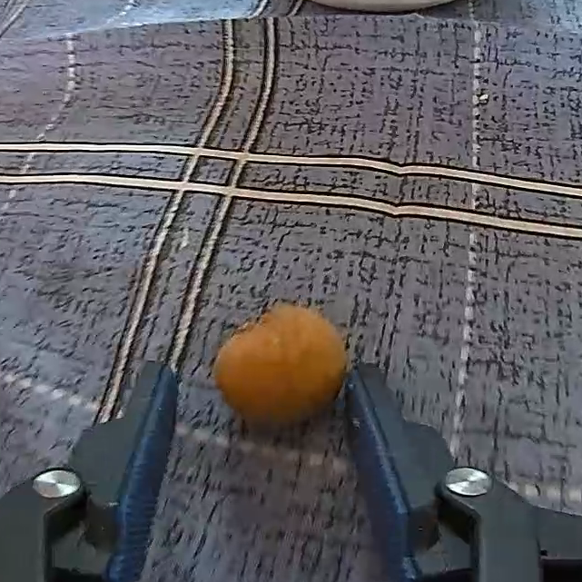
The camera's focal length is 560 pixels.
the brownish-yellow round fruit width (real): 2.9 cm
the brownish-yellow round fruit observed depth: 11.4 cm
